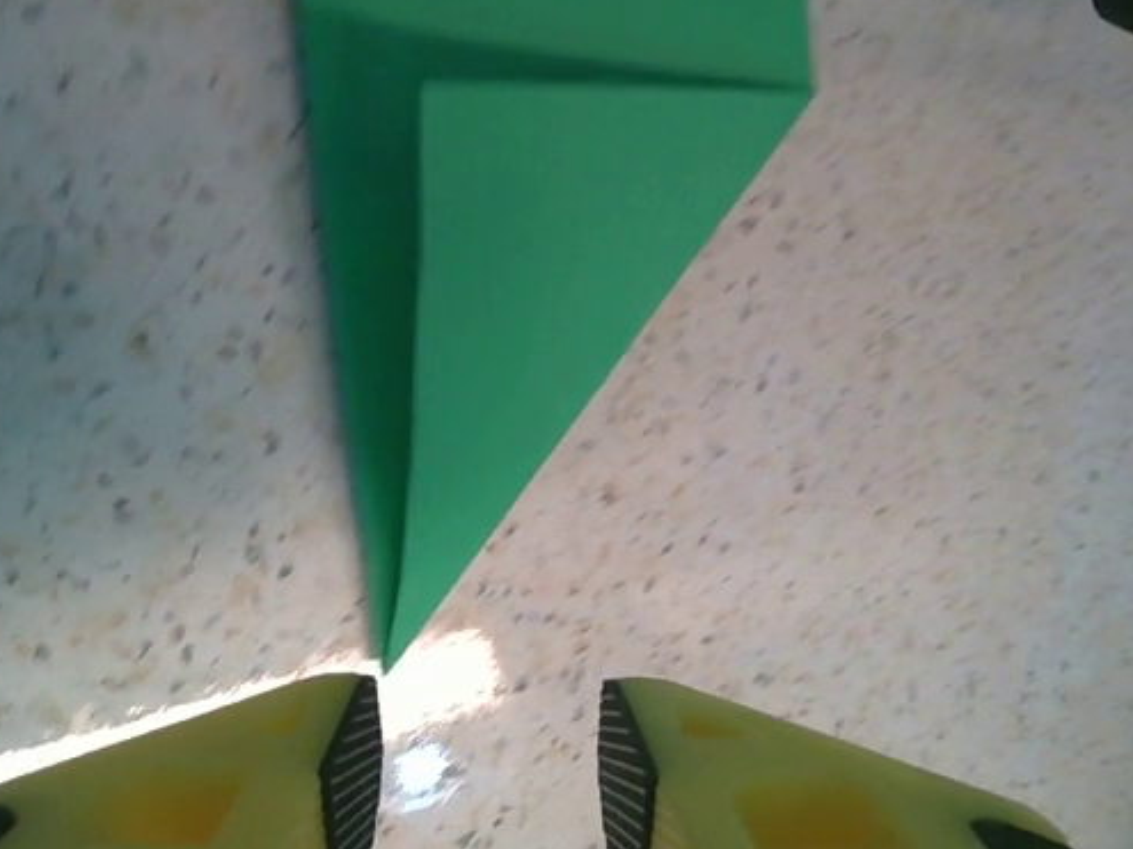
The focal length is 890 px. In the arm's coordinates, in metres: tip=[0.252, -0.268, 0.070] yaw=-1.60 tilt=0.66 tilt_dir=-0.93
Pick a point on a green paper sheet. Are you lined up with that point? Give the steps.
Green paper sheet: pixel (552, 35)
Spot straight below the gripper: (297, 571)
Gap right in the image ≈ 0.049 m
Gap up in the image ≈ 0.092 m
Image right, in the arm's axes = (cos(yaw), sin(yaw)) = (cos(-1.60), sin(-1.60)) = (-0.029, -1.000)
Image up, in the arm's axes = (-sin(yaw), cos(yaw)) = (1.000, -0.029)
Move = gap right * image right + gap up * image up = 0.049 * (-0.029, -1.000) + 0.092 * (1.000, -0.029) = (0.091, -0.052) m
Goal = tip + move = (0.252, -0.268) + (0.091, -0.052) = (0.343, -0.320) m
Length of the move = sqrt(0.091^2 + (-0.052)^2) = 0.105 m
Lined up (within 0.02 m)? 0.105 >= 0.02, so no
